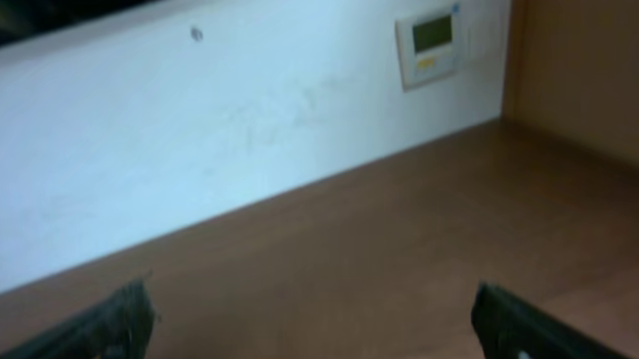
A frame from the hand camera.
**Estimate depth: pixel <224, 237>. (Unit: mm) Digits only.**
611

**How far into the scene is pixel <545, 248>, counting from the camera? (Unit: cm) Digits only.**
42.5

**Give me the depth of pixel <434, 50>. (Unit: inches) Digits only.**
24.9

